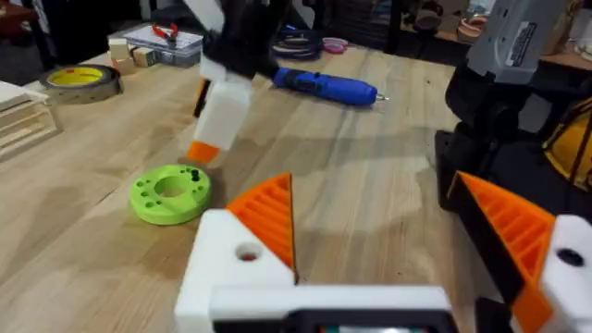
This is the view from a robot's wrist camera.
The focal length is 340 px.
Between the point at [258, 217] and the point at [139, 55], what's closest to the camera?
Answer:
The point at [258, 217]
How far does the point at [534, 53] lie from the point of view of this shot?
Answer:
34.5 cm
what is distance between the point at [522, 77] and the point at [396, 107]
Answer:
29.4 cm
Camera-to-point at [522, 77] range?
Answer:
35.8 cm
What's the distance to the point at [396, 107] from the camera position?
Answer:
64.8 cm
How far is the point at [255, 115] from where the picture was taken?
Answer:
57.3 cm
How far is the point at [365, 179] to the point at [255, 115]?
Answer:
22.6 cm
